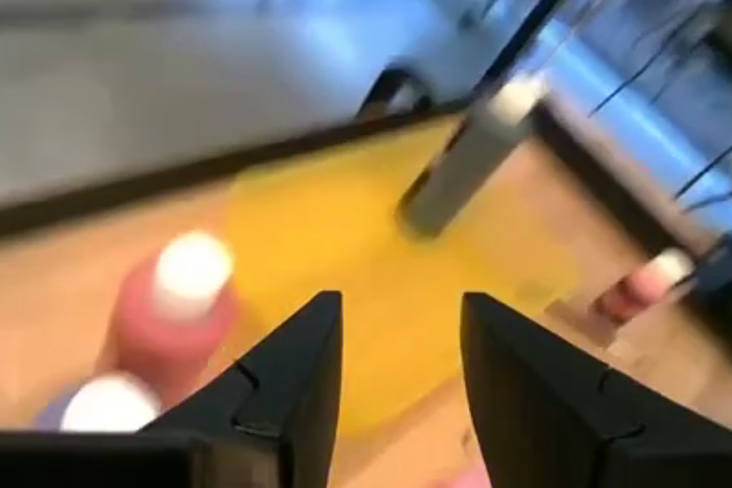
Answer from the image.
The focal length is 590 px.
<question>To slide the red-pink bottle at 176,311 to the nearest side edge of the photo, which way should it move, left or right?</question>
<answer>left</answer>
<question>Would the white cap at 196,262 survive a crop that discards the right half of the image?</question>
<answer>yes</answer>
